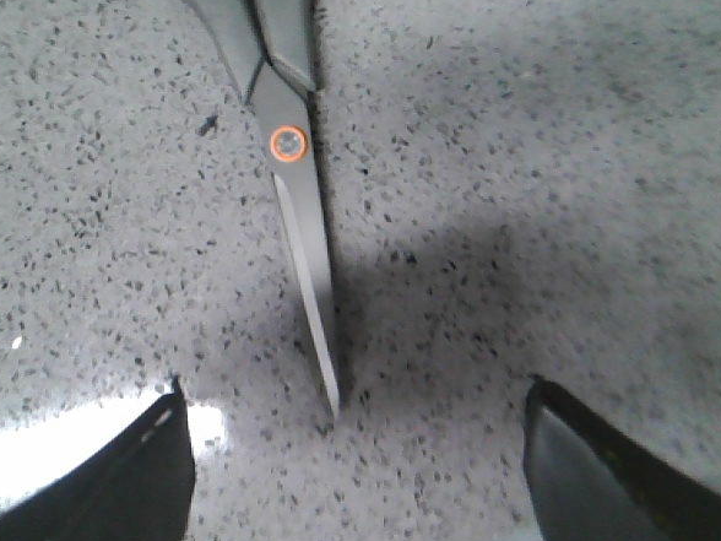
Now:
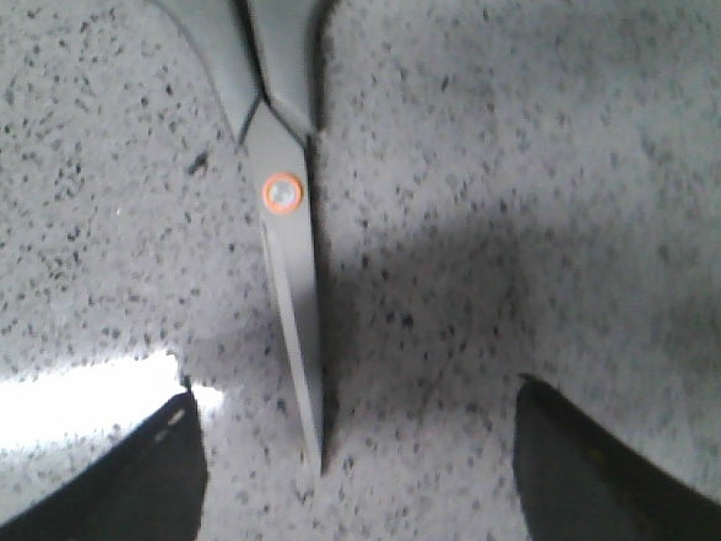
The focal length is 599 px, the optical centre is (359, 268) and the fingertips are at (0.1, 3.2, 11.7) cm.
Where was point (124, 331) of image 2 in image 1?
[146, 283]
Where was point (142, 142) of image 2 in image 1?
[156, 108]
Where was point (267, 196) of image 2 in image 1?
[275, 146]
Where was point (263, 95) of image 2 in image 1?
[266, 57]
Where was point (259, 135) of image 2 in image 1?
[264, 92]
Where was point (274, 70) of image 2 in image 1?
[275, 34]
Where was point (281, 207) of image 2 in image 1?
[288, 156]
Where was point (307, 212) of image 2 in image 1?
[312, 162]
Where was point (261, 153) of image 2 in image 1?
[267, 109]
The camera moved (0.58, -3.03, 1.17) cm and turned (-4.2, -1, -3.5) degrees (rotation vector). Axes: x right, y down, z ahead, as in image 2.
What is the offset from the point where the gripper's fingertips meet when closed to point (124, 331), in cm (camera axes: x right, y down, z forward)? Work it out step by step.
Match in image 1: (146, 283)
Lens distortion: small
With the camera's turn undone = (146, 283) rotated by (4.2, 1, 3.5) degrees = (158, 226)
Shift in y = 226 - 331 = -105 px
Pixels from centre = 226 - 268 = -42 px
Depth = (focal length * move down - pixels from centre * move ahead) / shift = (599 * (-3.03) - (-42) * 1.17) / (-105) = (-1814.97 - (-49.14)) / (-105) = -1765.83 / (-105) = 16.8 cm
Right of the camera = (x - centre x) * depth / focal length = (124 - 359) * 16.8 / 599 = -6.6 cm
Down from the camera = (y - centre y) * depth / focal length = (331 - 268) * 16.8 / 599 = 1.8 cm
Offset = (right, down, depth) - fingertips = (-6.6, 1.8, 16.8) - (0.1, 3.2, 11.7) = (-6.7, -1.4, 5.1) cm
Would closing now pinch that exact spot? no
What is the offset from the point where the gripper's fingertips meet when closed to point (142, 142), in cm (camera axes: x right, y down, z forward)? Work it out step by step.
Match in image 1: (156, 108)
Lens distortion: small
With the camera's turn undone = (156, 108) rotated by (4.2, 1, 3.5) degrees = (175, 49)
Shift in y = 49 - 142 = -93 px
Pixels from centre = 49 - 268 = -219 px
Depth = (focal length * move down - pixels from centre * move ahead) / shift = (599 * (-3.03) - (-219) * 1.17) / (-93) = (-1814.97 - (-256.23)) / (-93) = -1558.74 / (-93) = 16.8 cm
Right of the camera = (x - centre x) * depth / focal length = (142 - 359) * 16.8 / 599 = -6.1 cm
Down from the camera = (y - centre y) * depth / focal length = (142 - 268) * 16.8 / 599 = -3.5 cm
Offset = (right, down, depth) - fingertips = (-6.1, -3.5, 16.8) - (0.1, 3.2, 11.7) = (-6.2, -6.7, 5.1) cm
Would closing now pinch that exact spot? no
